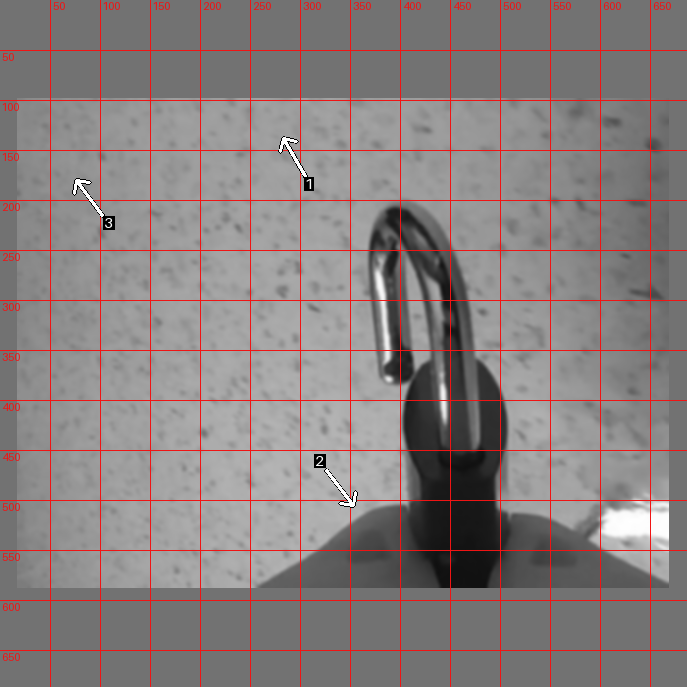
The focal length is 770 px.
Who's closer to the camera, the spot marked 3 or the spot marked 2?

The spot marked 2

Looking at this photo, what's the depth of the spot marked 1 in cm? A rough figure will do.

~17 cm

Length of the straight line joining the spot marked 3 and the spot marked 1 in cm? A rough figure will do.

~12 cm

